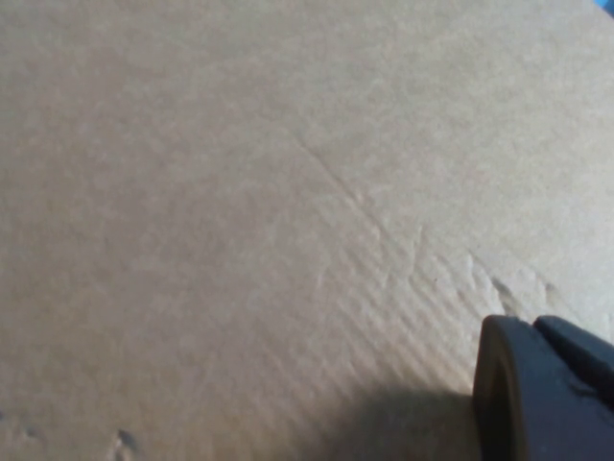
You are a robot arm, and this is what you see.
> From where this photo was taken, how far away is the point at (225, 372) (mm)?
Roughly 107 millimeters
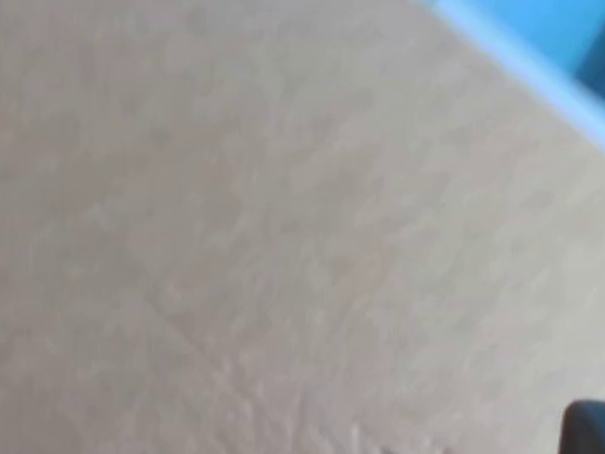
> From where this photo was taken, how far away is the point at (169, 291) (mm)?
Roughly 226 millimeters
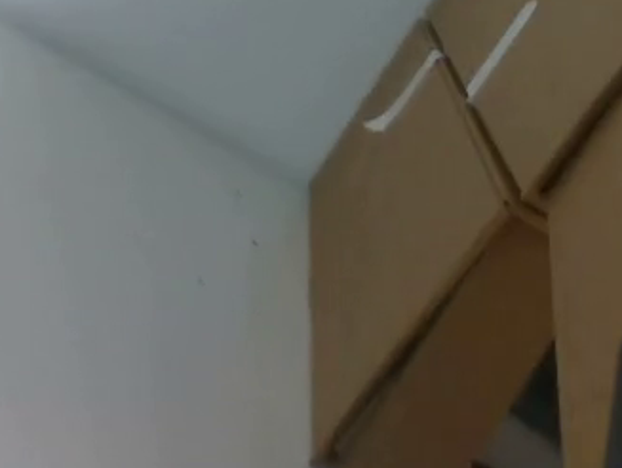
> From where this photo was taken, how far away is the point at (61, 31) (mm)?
Roughly 741 millimeters
